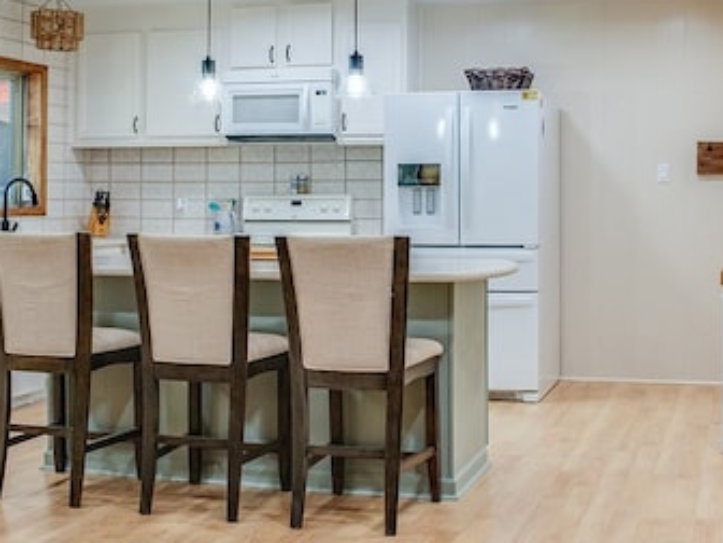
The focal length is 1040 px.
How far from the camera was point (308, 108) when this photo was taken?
19.9ft

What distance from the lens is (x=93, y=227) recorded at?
690 cm

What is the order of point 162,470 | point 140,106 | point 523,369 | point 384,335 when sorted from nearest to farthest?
point 384,335, point 162,470, point 523,369, point 140,106

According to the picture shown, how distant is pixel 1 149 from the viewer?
6424mm

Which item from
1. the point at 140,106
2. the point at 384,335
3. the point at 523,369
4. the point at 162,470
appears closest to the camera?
the point at 384,335

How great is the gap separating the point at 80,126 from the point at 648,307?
12.2 ft

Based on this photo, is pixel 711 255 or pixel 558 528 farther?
pixel 711 255

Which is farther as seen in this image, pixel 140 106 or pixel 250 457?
pixel 140 106

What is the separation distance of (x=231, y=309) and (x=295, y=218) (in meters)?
2.92

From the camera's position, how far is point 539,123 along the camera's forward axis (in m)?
5.57

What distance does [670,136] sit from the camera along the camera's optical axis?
589 cm

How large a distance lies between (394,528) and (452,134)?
2.82 metres

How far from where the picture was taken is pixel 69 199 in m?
6.86

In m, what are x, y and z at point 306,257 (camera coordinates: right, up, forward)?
(-0.18, 0.05, 3.44)

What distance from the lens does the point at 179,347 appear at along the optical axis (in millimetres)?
3676

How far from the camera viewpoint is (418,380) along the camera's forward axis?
3687mm

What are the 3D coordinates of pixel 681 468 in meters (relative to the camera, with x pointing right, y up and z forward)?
(1.27, -0.79, 4.09)

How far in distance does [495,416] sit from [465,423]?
1.38m

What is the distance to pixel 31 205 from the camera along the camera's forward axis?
257 inches

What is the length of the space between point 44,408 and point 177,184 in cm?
169

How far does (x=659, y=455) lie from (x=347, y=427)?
139 centimetres

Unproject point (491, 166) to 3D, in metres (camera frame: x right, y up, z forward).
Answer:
(0.71, 0.57, 5.61)
